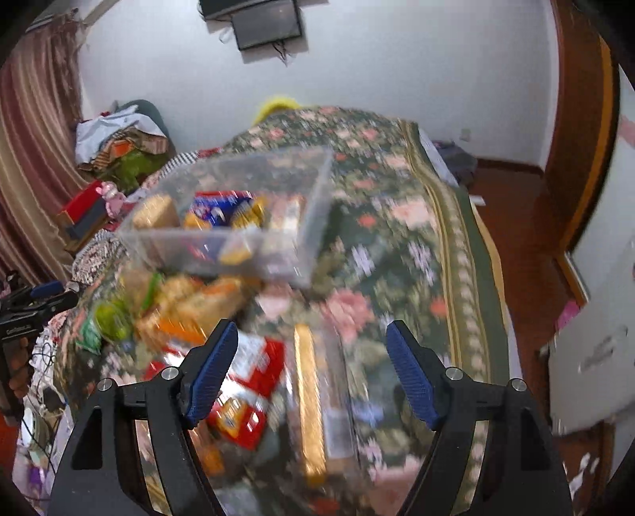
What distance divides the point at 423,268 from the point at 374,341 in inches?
3.67

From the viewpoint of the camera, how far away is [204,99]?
4.231 ft

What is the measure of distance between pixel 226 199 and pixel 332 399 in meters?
0.26

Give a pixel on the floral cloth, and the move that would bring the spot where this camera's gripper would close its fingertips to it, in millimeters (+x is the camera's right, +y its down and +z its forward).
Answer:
(401, 246), offset (93, -54, 113)

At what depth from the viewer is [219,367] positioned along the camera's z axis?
8.2cm

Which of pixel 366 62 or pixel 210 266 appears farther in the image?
pixel 366 62

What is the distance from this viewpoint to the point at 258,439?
0.465ft

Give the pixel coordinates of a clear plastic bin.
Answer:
(314, 222)

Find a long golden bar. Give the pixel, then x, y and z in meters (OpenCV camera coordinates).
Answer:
[308, 401], at (-0.002, 0.086, 0.137)

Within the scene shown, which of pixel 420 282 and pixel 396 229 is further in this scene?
pixel 396 229

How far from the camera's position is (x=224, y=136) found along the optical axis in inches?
59.73

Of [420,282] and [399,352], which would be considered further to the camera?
[420,282]

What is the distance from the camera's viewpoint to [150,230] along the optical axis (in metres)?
0.23

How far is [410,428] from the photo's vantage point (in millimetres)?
135

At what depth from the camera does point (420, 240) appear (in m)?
0.24

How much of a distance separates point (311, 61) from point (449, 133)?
1.04 metres

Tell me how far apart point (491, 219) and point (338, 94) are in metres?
1.18

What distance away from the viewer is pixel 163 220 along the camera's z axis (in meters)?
0.25

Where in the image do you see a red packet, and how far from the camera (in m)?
(254, 377), 0.167 m

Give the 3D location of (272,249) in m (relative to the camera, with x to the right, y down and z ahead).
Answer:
(-0.031, -0.012, 0.202)

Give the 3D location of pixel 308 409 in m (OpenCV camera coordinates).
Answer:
(-0.001, 0.090, 0.133)
